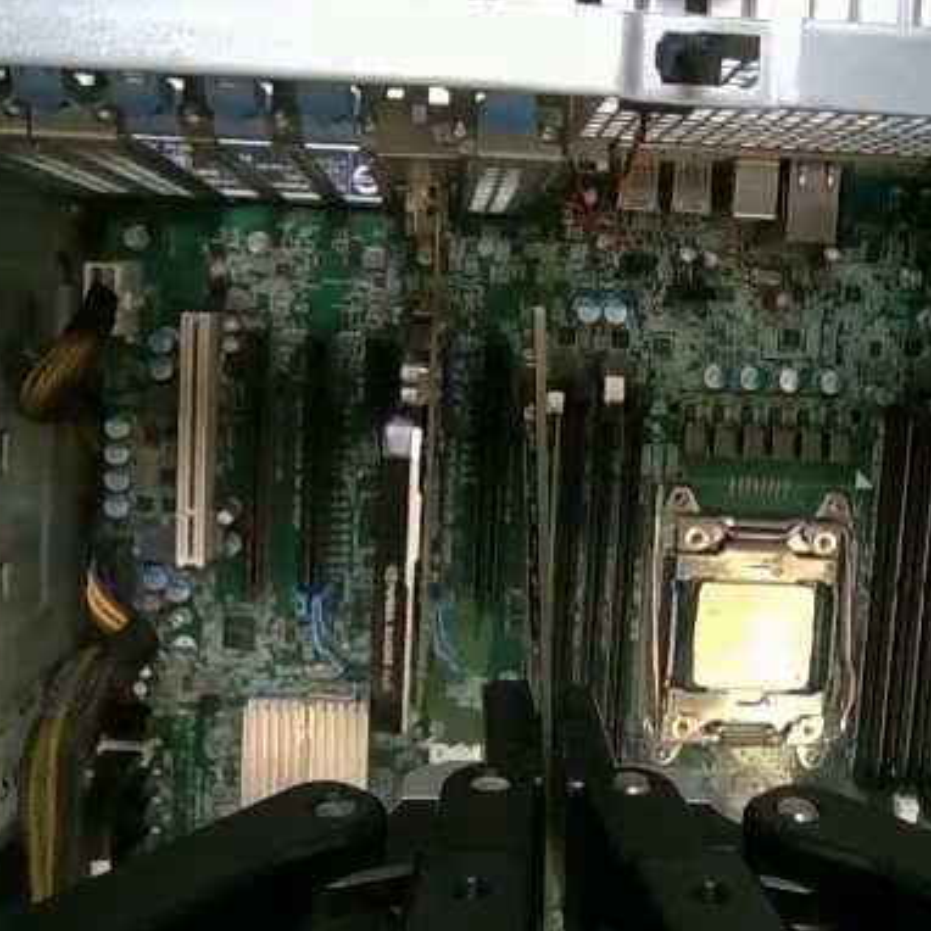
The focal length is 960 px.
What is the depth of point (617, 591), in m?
0.341
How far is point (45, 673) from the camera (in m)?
0.309
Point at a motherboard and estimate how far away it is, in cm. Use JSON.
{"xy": [659, 449], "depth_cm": 34.0}
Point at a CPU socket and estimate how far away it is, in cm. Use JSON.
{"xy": [746, 637], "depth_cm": 34.1}
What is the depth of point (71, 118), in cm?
21.6
